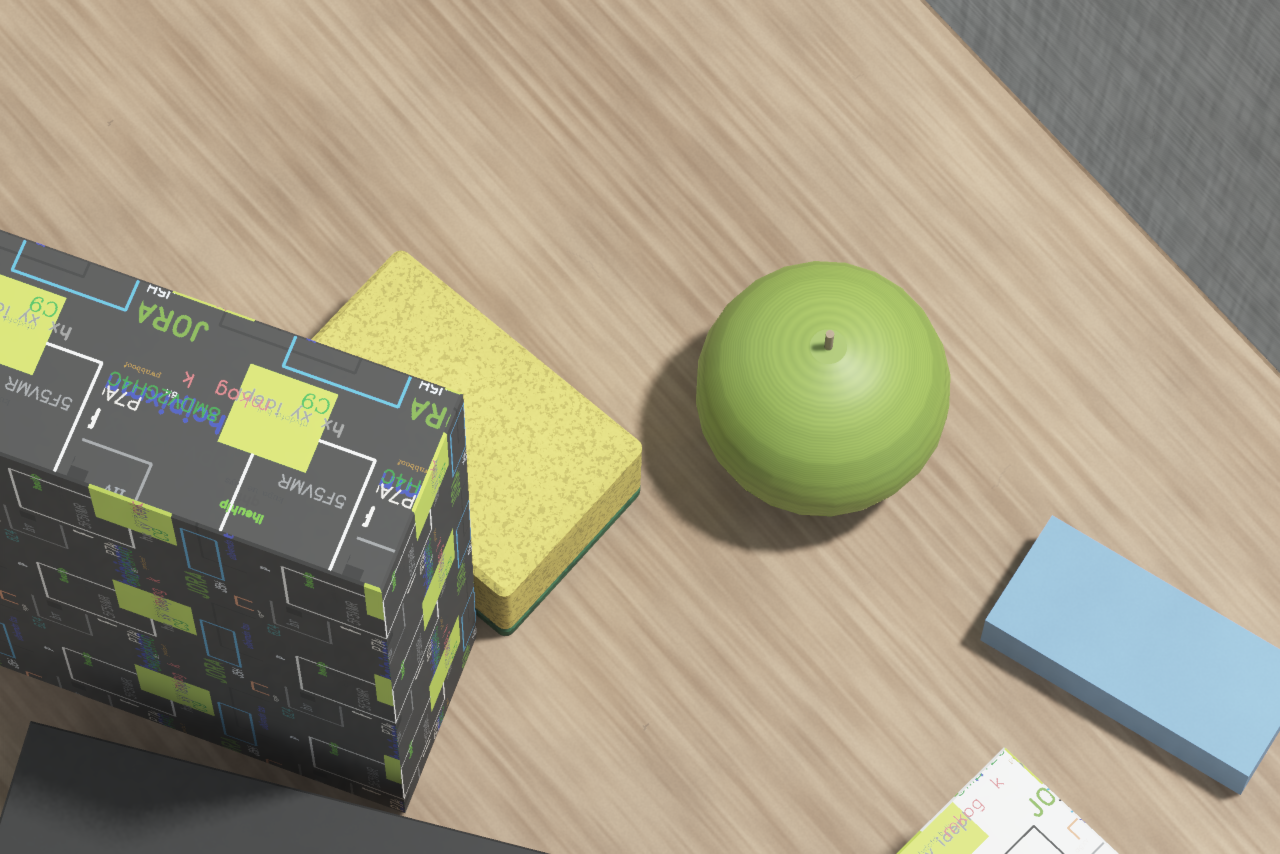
Input: Guess how far the block near [1141, 653] is from the lens.
Output: About 152 centimeters.
Input: Guess how far the surface at [199, 729] is from the lens.
Output: About 152 centimeters.
Input: Guess how far the surface at [839, 59] is from the lens.
Output: About 161 centimeters.
Input: Guess how far the surface at [59, 796] is from the lens.
Output: About 148 centimeters.
Input: Guess how far the surface at [487, 442] is from the lens.
Output: About 152 centimeters.
Input: Guess how far the surface at [148, 711] is from the lens.
Output: About 152 centimeters.
Input: If I'm looking through this camera, how far away is the surface at [77, 794]?
Output: About 148 centimeters.
Input: Between the surface at [766, 839] and the surface at [148, 711], what's the distance?
Output: About 19 centimeters.
